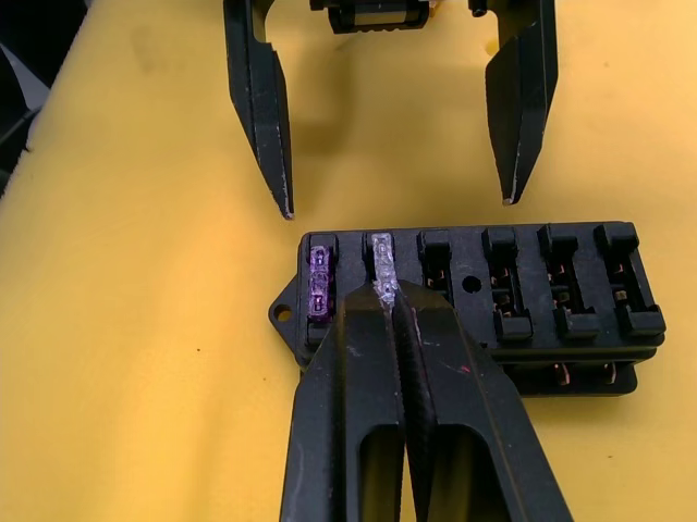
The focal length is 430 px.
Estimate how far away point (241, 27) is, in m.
0.129
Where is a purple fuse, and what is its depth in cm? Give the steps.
Position in the image: (320, 255)
Opposite edges: (319, 246), (319, 321)
Apparent size = 321 − 246 = 75 px
Physical size ≈ 2.1 cm
Depth = focal length × physical size ÷ apparent size = 430 × 2.1 ÷ 75 = 12.0 cm
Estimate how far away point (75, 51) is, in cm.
18.6
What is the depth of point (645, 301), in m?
0.105
